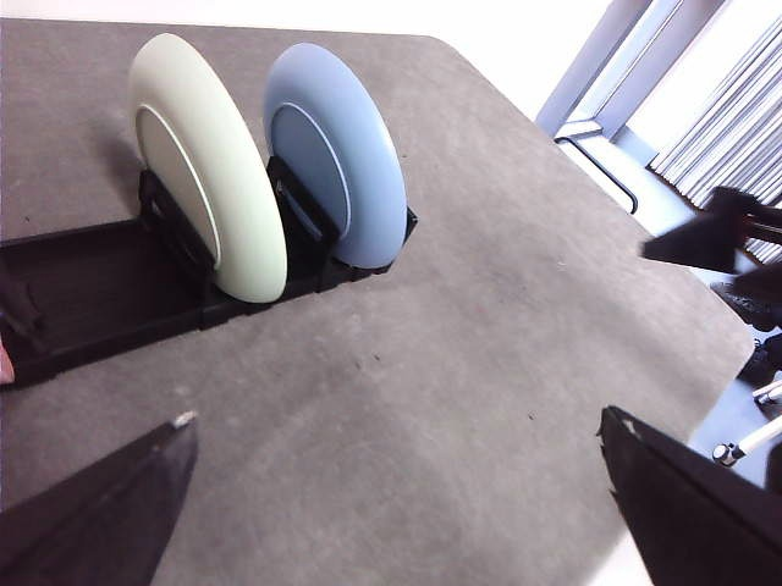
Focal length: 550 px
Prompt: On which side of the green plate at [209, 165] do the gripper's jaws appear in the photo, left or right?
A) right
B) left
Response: A) right

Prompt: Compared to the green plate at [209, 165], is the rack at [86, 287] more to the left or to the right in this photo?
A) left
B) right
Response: A) left

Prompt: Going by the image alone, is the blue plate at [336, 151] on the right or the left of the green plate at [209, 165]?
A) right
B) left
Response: A) right

